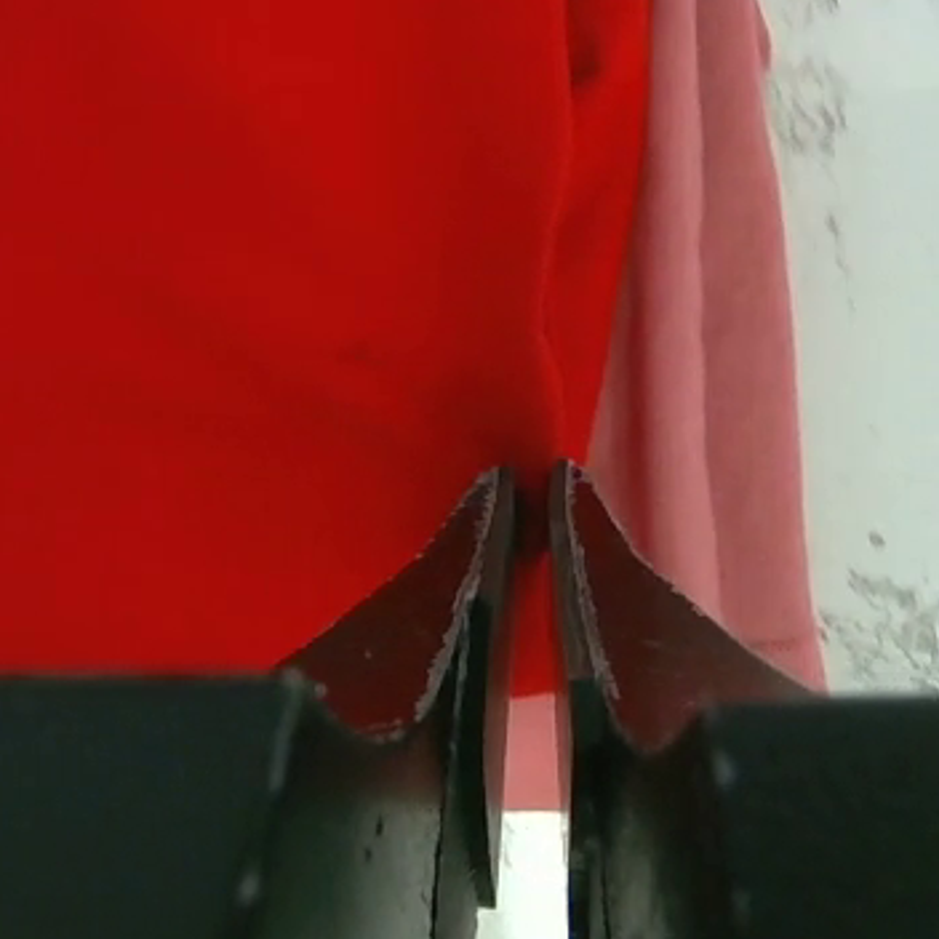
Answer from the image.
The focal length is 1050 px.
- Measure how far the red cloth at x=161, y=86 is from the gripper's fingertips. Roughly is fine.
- Around 10 centimetres
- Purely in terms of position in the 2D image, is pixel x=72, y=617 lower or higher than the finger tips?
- Lower
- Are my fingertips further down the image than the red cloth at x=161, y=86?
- Yes
